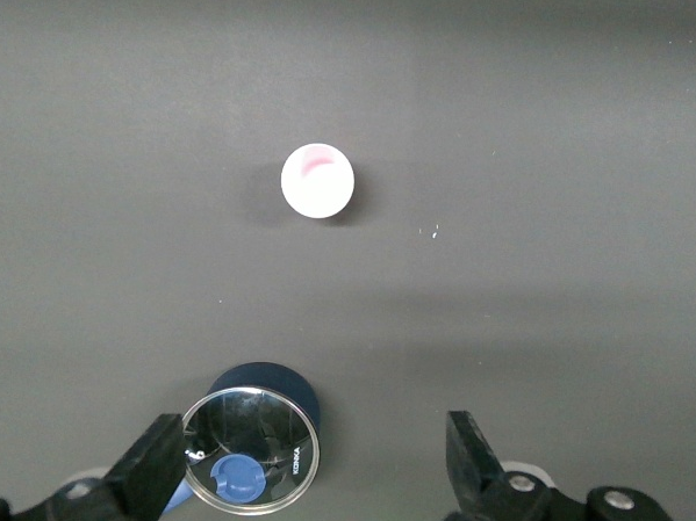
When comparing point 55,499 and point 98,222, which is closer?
point 55,499

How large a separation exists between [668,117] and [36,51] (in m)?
0.75

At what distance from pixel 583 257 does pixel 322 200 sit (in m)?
0.34

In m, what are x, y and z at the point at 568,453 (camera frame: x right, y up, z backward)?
(0.309, -0.270, -0.621)

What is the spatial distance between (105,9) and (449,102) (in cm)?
41.1

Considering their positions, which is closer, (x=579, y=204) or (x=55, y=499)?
(x=55, y=499)

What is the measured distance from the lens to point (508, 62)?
527 millimetres

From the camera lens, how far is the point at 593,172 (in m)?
0.55

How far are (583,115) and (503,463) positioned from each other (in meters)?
0.46

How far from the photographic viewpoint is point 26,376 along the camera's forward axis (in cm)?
60.0

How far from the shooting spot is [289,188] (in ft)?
1.59

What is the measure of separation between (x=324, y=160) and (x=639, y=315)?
452 millimetres

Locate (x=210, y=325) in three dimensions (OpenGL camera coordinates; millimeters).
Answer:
(-179, -85, -586)

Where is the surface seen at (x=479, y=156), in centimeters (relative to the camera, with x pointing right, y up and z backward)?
(15.9, 12.6, -54.7)

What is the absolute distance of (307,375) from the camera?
599 mm

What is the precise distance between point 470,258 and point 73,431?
0.59 m

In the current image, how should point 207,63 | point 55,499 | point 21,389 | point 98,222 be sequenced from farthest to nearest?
point 21,389 > point 98,222 > point 207,63 > point 55,499

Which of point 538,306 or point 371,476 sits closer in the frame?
point 538,306

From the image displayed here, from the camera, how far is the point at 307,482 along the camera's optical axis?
0.54m

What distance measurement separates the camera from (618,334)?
1.931ft

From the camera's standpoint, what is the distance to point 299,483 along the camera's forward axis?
1.763 ft

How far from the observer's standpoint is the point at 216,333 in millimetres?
588

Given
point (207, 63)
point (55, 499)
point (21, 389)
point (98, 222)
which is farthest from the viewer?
point (21, 389)
